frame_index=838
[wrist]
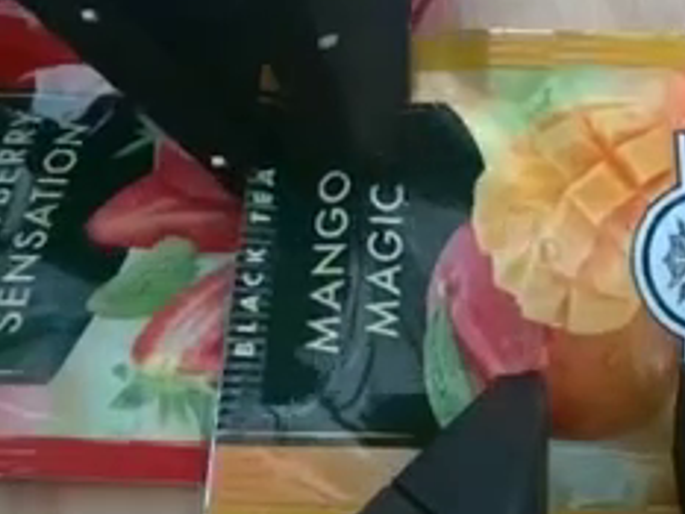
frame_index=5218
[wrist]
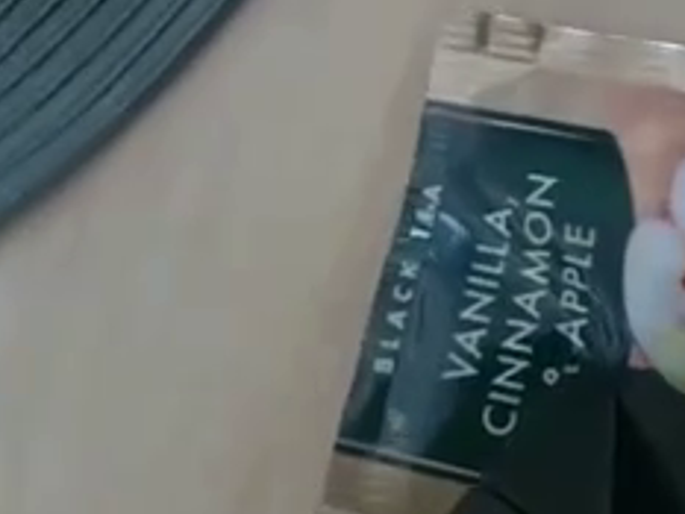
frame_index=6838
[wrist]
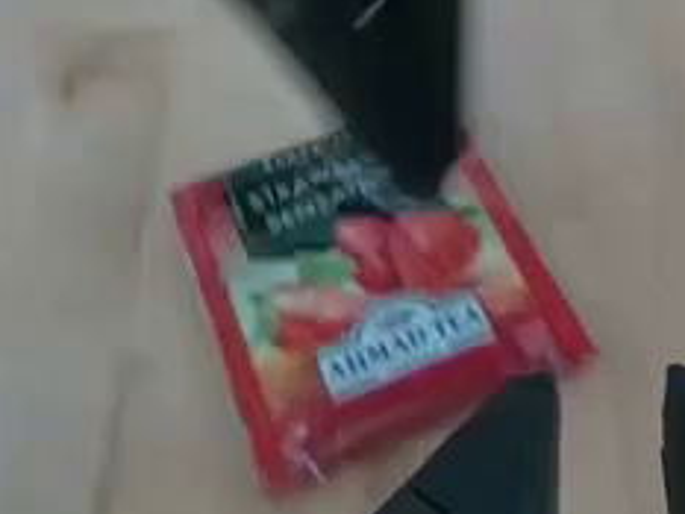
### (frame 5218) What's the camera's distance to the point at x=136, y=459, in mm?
Its depth is about 127 millimetres.

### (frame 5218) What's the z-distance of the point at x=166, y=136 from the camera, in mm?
Somewhere near 127 millimetres.

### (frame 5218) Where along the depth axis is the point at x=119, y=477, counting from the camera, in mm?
About 128 millimetres from the camera.

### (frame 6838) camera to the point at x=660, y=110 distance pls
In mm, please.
Somewhere near 216 millimetres.

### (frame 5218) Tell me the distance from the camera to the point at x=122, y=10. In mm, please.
131 millimetres, roughly.

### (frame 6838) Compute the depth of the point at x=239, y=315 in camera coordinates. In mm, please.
199 millimetres.

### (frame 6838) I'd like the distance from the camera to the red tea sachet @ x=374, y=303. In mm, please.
That's 195 millimetres.

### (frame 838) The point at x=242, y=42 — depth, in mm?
113 millimetres, roughly.

